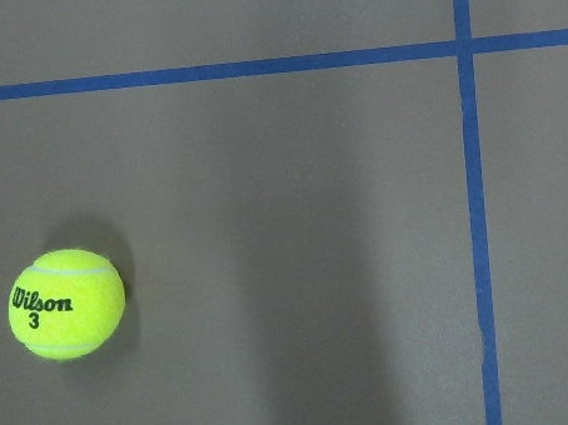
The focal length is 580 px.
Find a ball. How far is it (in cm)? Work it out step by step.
Pixel: (68, 296)
Edges: (66, 250), (66, 359)
Size in the image = 359 - 250 = 109 px
Real size ~ 6.6 cm
Distance from the camera = focal length * real size / size in the image = 580 * 6.6 / 109 = 35.1 cm
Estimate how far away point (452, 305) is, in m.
0.380
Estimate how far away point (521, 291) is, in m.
0.374
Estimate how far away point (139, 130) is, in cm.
40.5
